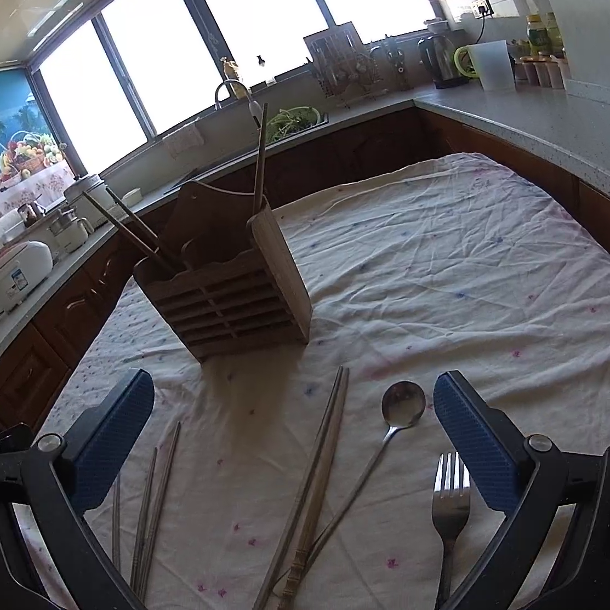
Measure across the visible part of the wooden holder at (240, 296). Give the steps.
True size ~ 18.5 cm
Edges: (179, 191), (248, 348)
Size in pixels = sqrt((248 - 179)**2 + (348 - 191)**2) = 171 px
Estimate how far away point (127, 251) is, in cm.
149.0
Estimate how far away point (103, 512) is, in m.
0.228
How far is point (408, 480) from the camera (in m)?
0.181
